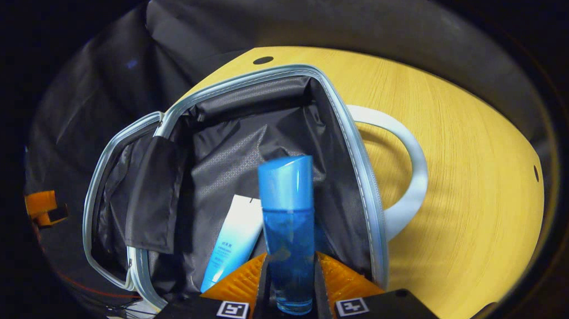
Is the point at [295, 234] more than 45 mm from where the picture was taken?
Yes.

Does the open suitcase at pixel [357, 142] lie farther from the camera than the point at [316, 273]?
Yes.

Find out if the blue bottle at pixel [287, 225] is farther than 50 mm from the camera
Yes.

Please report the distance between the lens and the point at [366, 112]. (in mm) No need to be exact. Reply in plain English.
199 mm from the camera.

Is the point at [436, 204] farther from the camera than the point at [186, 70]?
No.

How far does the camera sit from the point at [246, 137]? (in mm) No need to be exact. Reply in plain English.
The point at [246, 137] sits about 250 mm away.

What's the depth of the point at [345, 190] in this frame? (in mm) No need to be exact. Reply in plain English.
Estimated at 139 mm.

